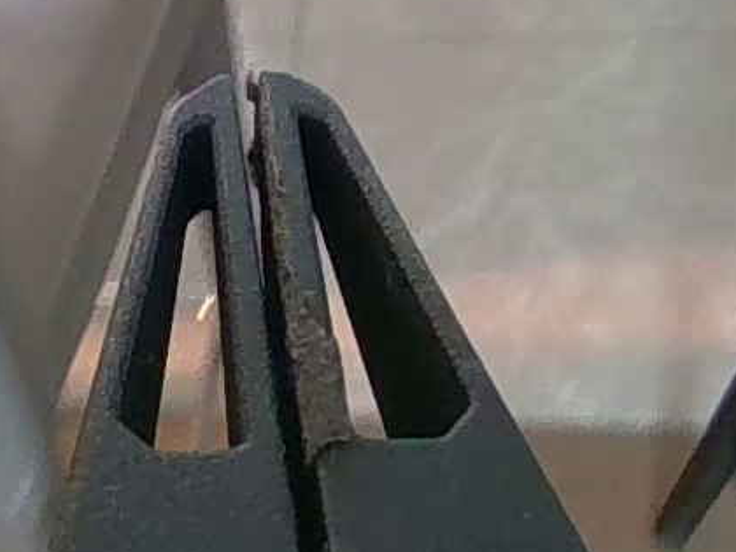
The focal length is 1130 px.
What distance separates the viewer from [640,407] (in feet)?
3.619

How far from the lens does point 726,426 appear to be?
33.19 inches

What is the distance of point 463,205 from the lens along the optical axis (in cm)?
127.8

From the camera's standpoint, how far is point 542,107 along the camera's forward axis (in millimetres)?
1389

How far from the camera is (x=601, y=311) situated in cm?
118.0

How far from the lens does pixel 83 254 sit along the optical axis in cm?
43.2

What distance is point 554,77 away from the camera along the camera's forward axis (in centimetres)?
142.5

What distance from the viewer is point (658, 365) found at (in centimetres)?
113.4
